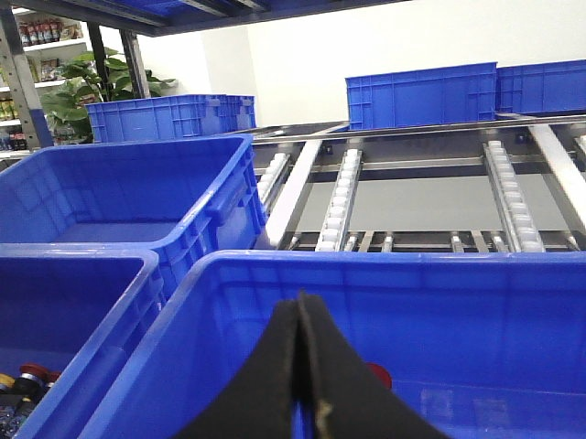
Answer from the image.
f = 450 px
<question>Is the spot at pixel [42, 205] less than 50 cm from the camera? Write 1 for yes and 0 for no.</question>
<answer>0</answer>
<question>What's the distance to the spot at pixel [450, 155] from the camera position in cm?</question>
<answer>104.6 cm</answer>
<question>Camera distance of the spot at pixel [385, 80] in cm?</question>
<answer>140.1 cm</answer>
<question>how far apart the spot at pixel [542, 425] and the spot at pixel [450, 155]
In cm, please.</question>
<answer>72.1 cm</answer>
